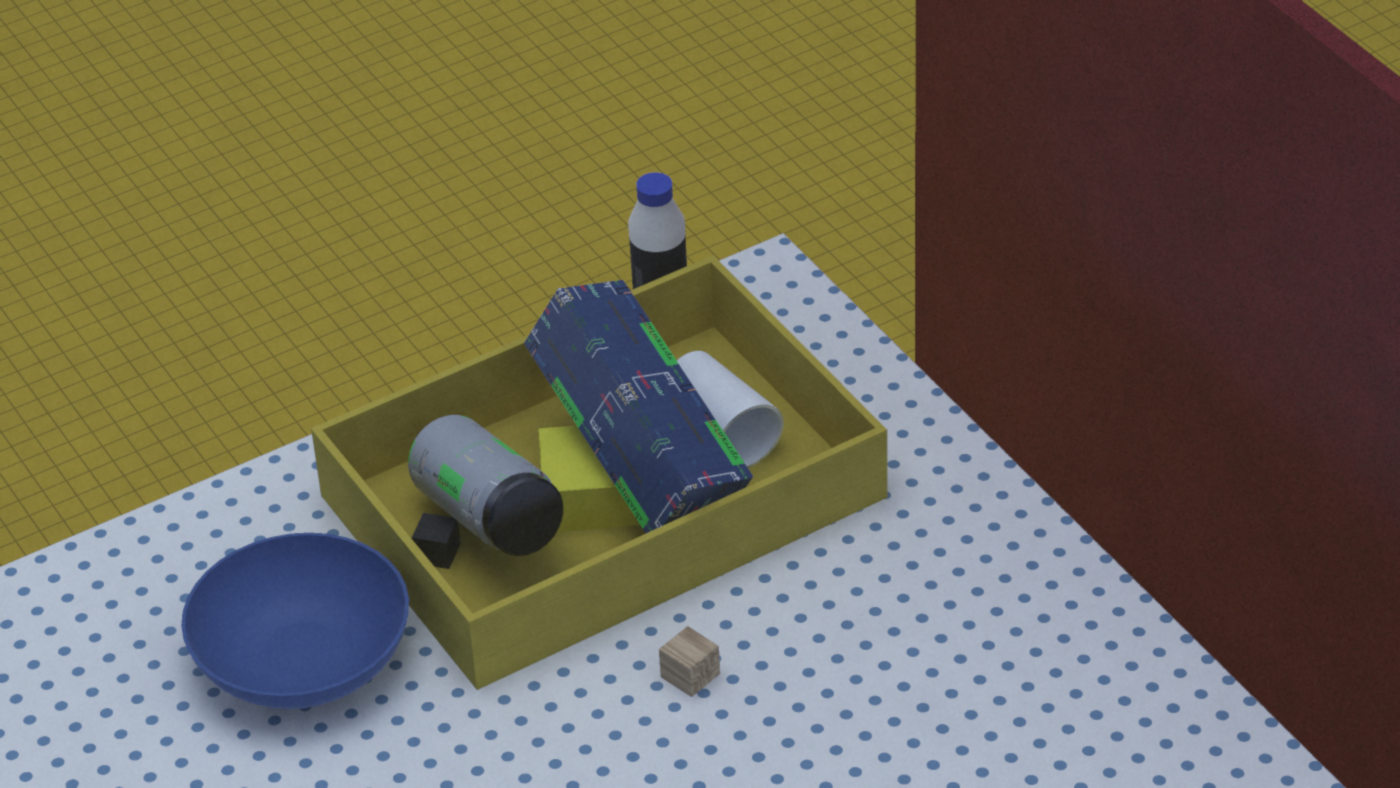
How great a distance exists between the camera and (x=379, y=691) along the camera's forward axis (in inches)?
110.12

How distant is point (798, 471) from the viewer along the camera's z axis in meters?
2.85

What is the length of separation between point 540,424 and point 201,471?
1.03 m

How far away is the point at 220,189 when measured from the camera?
4.31 metres

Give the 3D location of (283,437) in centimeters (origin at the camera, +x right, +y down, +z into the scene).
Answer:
(-45.6, 4.8, 398.5)

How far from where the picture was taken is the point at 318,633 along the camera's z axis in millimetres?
2840

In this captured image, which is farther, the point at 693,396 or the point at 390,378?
the point at 390,378

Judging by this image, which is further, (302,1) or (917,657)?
(302,1)

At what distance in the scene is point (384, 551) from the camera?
2.87 m

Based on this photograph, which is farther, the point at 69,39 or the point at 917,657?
the point at 69,39

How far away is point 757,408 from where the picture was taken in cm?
297.1

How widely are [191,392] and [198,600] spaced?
1252 mm

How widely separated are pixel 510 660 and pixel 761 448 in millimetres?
306

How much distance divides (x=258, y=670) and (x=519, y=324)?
1.34m

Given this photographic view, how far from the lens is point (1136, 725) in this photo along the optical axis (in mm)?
2741

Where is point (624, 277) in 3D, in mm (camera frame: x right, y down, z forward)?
(-86, -133, 4163)

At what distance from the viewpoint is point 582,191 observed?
4.28 meters
